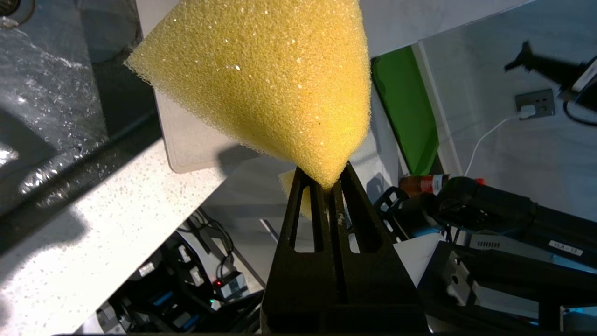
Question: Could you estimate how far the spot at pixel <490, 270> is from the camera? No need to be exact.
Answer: 30 centimetres

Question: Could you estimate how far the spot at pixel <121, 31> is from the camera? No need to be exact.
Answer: 56 centimetres

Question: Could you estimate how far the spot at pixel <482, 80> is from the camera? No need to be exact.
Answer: 94 centimetres

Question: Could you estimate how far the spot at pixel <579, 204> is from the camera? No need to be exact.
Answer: 101 centimetres

